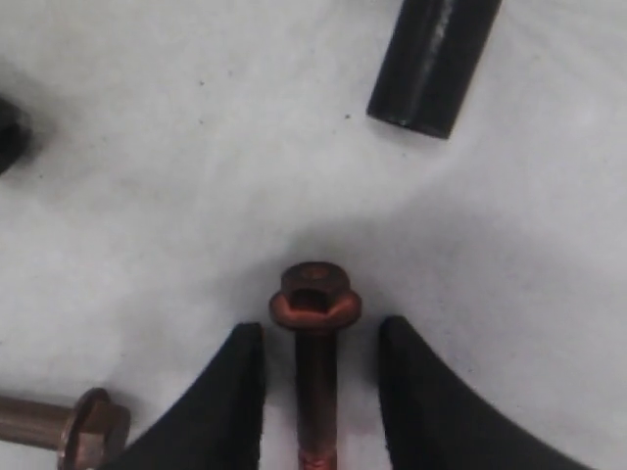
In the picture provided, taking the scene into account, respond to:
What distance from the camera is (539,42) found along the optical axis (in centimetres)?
9.3

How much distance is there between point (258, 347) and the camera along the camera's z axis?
0.109m

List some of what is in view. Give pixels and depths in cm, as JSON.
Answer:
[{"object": "copper bolt", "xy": [315, 376], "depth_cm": 9.9}, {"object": "black tube sleeve", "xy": [433, 59], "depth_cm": 8.2}]

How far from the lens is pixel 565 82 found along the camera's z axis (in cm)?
9.5

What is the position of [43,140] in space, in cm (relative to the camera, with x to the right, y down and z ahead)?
(-5.4, -1.5, 9.6)

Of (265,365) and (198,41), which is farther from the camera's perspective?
(265,365)

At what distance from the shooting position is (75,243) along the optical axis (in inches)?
4.03

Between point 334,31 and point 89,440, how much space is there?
0.312 feet

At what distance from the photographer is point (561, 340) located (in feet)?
0.368

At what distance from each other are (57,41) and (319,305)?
7.0cm

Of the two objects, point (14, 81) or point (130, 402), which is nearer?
point (14, 81)

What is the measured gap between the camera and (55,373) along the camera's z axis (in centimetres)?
11.1

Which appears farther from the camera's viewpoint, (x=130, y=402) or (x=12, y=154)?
(x=130, y=402)

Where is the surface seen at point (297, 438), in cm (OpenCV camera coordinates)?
(-0.5, 5.4, 11.8)

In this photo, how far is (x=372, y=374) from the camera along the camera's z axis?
0.373ft

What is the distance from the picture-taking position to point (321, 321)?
3.57 inches

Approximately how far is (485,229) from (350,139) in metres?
0.035

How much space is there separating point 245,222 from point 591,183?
0.240 ft
